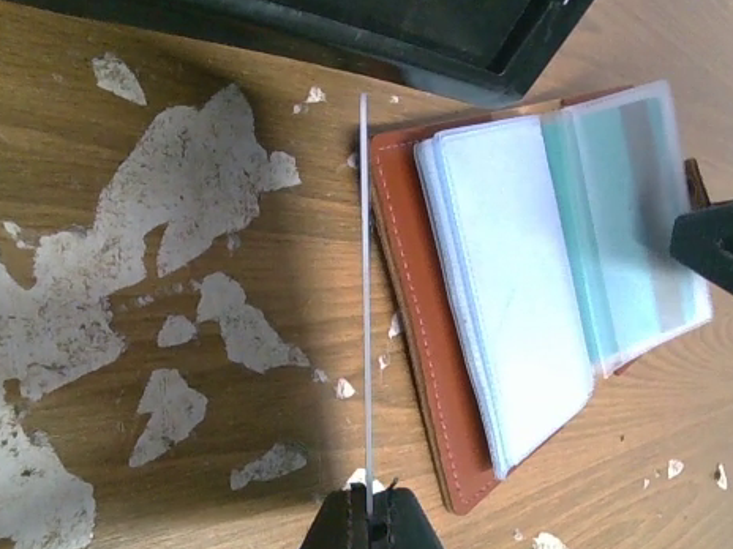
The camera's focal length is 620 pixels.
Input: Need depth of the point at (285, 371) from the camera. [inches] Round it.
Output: 5 in
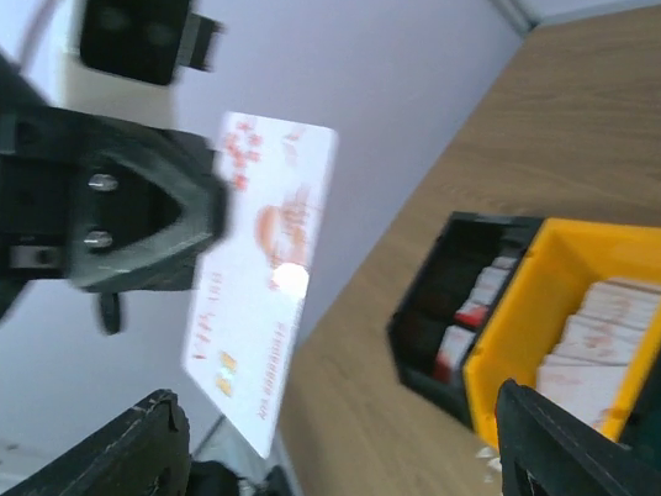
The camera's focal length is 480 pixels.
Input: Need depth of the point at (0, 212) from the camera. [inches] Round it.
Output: 7 in
